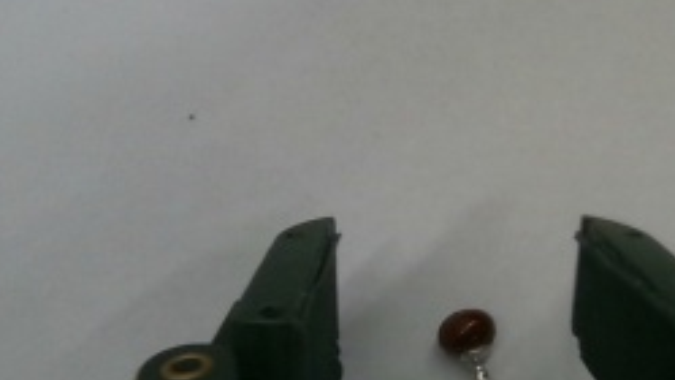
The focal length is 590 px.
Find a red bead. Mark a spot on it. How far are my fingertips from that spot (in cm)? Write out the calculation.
Where the fingertips would meet: at (446, 270), depth ≈ 11.4 cm
Red bead: at (464, 335), depth ≈ 11.6 cm
Forward = object depth - fingertip depth = 11.6 - 11.4 = 0.2 cm
Right of the fingertips ≈ 0.4 cm
Down from the fingertips ≈ 1.3 cm
Total distance = sqrt(forward^2 + right^2 + down^2) = sqrt(0.2^2 + 0.4^2 + 1.3^2) = 1.4 cm
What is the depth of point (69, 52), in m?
0.142
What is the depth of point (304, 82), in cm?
14.4
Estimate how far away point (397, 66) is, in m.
0.149
